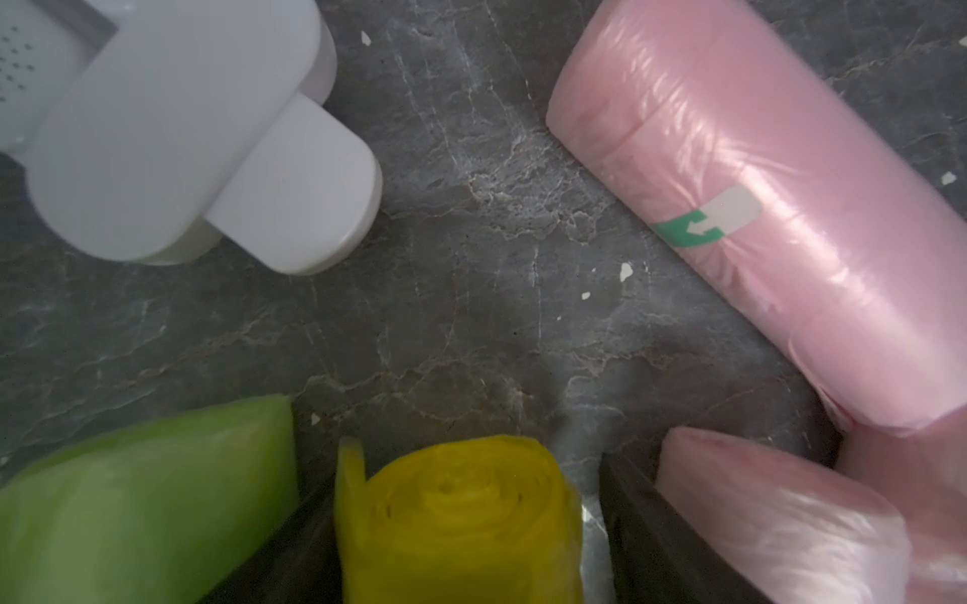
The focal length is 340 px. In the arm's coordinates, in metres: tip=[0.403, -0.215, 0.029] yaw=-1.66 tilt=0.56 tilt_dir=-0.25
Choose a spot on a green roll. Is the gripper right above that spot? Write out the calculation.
Green roll: pixel (146, 502)
Where the gripper would land: (478, 460)
Error right in the image ≈ -0.063 m
Error up in the image ≈ 0.011 m (measured parallel to the ground, though from here the point appears below the landing spot)
Image right, in the arm's axes = (cos(yaw), sin(yaw)) = (cos(-1.66), sin(-1.66)) = (-0.089, -0.996)
Image up, in the arm's axes = (-sin(yaw), cos(yaw)) = (0.996, -0.089)
Move = error right * image right + error up * image up = -0.063 * (-0.089, -0.996) + 0.011 * (0.996, -0.089) = (0.017, 0.062) m
New position = tip + move = (0.403, -0.215) + (0.017, 0.062) = (0.420, -0.153) m
Length of the move = sqrt(0.017^2 + 0.062^2) = 0.064 m
Lined up (within 0.02 m)? 0.064 >= 0.02, so no
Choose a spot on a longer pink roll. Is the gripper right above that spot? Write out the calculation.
Longer pink roll: pixel (759, 208)
Where the gripper would land: (478, 460)
Error right in the image ≈ 0.063 m
Error up in the image ≈ 0.067 m
Image right, in the arm's axes = (cos(yaw), sin(yaw)) = (cos(-1.66), sin(-1.66)) = (-0.089, -0.996)
Image up, in the arm's axes = (-sin(yaw), cos(yaw)) = (0.996, -0.089)
Move = error right * image right + error up * image up = 0.063 * (-0.089, -0.996) + 0.067 * (0.996, -0.089) = (0.061, -0.069) m
New position = tip + move = (0.403, -0.215) + (0.061, -0.069) = (0.464, -0.284) m
Length of the move = sqrt(0.061^2 + (-0.069)^2) = 0.092 m
Lined up (within 0.02 m)? 0.092 >= 0.02, so no
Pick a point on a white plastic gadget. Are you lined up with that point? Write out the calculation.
White plastic gadget: pixel (174, 136)
Where the gripper would land: (478, 460)
Error right in the image ≈ -0.074 m
Error up in the image ≈ 0.082 m
Image right, in the arm's axes = (cos(yaw), sin(yaw)) = (cos(-1.66), sin(-1.66)) = (-0.089, -0.996)
Image up, in the arm's axes = (-sin(yaw), cos(yaw)) = (0.996, -0.089)
Move = error right * image right + error up * image up = -0.074 * (-0.089, -0.996) + 0.082 * (0.996, -0.089) = (0.088, 0.066) m
New position = tip + move = (0.403, -0.215) + (0.088, 0.066) = (0.491, -0.149) m
Length of the move = sqrt(0.088^2 + 0.066^2) = 0.110 m
Lined up (within 0.02 m)? 0.110 >= 0.02, so no
